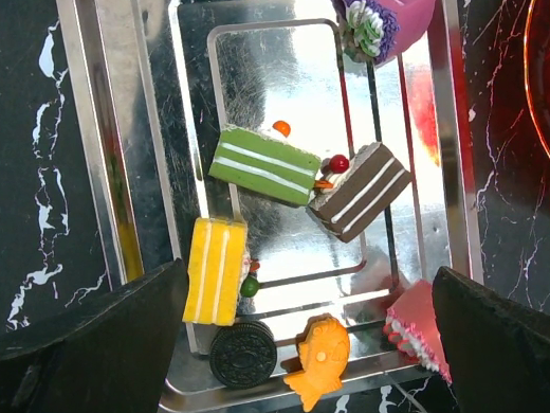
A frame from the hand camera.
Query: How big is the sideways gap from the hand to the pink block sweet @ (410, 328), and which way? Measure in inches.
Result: Close to 2.7 inches to the right.
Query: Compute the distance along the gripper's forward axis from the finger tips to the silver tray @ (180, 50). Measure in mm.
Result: It's 175 millimetres.
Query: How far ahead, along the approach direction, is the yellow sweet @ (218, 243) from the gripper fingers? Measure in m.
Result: Still 0.069 metres.
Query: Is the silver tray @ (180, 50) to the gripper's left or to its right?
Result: For the silver tray @ (180, 50), it's left.
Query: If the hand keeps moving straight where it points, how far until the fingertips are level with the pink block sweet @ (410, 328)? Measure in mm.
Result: About 42 millimetres, forward only.
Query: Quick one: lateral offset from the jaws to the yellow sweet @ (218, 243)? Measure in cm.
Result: 5.5 centimetres to the left, more or less.
